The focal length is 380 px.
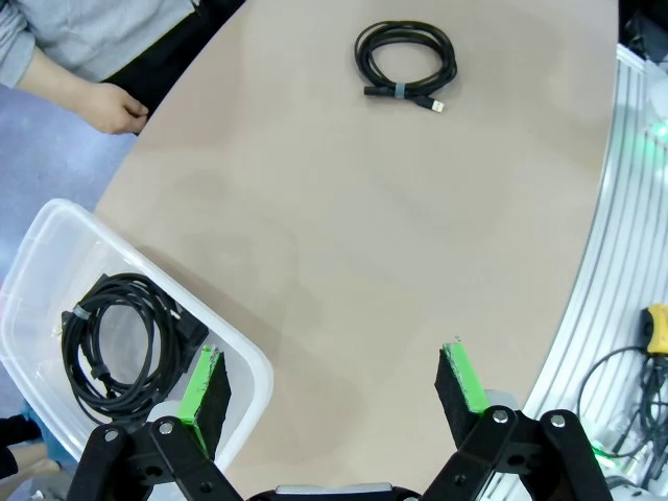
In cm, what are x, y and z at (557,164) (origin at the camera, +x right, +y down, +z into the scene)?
(29.0, -11.9, 41.8)

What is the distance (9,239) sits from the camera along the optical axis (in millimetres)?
1493

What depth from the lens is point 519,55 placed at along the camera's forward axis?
0.456 metres

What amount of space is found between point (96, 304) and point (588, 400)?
2.337 feet

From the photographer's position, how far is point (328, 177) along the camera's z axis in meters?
0.437

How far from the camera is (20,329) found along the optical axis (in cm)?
35.5

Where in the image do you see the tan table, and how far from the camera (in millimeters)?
(418,261), 409 millimeters

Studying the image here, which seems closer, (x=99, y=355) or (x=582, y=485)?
(x=582, y=485)

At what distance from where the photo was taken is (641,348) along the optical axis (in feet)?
1.585

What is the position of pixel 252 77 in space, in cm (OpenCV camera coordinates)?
(-11.3, -24.9, 47.8)

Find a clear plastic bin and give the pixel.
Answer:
(64, 235)

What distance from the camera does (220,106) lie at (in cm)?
47.2

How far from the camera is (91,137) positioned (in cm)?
155.8

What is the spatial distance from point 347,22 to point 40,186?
188.1cm

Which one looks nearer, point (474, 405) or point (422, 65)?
point (474, 405)

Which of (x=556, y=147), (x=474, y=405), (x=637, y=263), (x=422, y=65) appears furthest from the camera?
(x=637, y=263)

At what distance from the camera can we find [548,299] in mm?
387

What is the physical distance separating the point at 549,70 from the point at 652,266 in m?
0.401

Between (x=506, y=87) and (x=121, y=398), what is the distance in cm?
60.3
